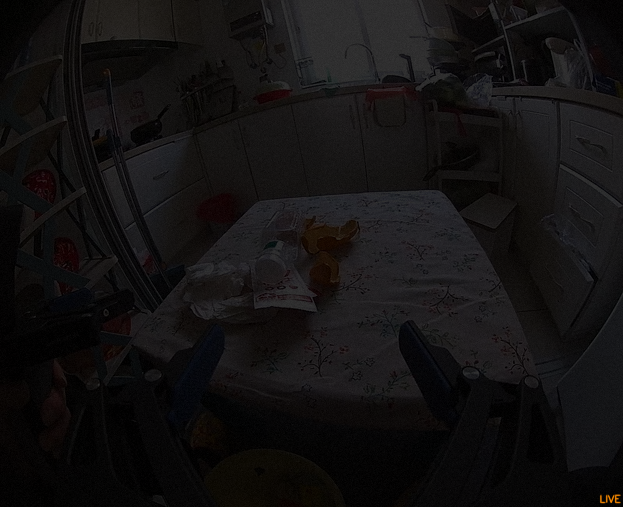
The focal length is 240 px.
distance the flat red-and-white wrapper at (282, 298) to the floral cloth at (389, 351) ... 5.0 inches
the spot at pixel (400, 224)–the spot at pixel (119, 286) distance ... 26.7 inches
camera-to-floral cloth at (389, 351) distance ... 8.2 inches
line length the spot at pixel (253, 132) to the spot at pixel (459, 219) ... 52.8 inches
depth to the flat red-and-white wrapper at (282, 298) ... 10.2 inches
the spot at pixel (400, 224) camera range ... 16.1 inches
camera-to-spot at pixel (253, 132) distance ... 51.6 inches
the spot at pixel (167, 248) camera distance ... 49.8 inches
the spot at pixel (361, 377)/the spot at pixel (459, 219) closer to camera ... The spot at pixel (361, 377)
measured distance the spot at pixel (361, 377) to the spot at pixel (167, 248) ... 56.1 inches
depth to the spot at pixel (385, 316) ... 9.7 inches
